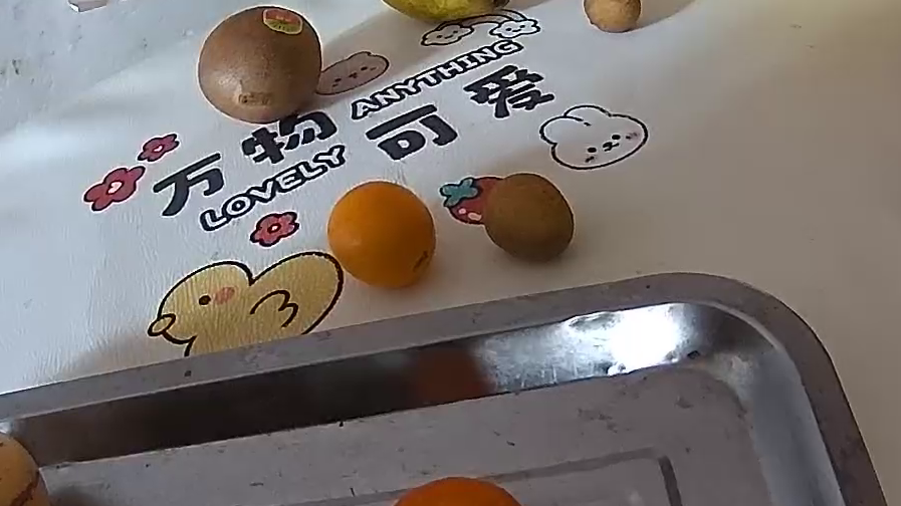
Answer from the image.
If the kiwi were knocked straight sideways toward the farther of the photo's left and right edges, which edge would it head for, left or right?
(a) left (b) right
(b) right

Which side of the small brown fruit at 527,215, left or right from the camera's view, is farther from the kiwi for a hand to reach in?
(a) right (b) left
(a) right

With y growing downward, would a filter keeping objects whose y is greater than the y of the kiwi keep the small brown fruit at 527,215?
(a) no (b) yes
(b) yes

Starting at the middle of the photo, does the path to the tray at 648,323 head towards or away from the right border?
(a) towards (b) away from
(a) towards

